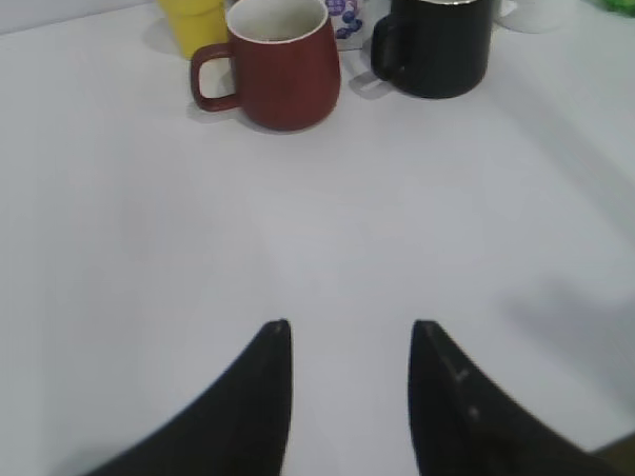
Relative to the gripper, how far over to the left or right is the yellow paper cup? -> It comes to 130 mm to the left.
What distance is the yellow paper cup from the camera at? -> I'd say 454 mm.
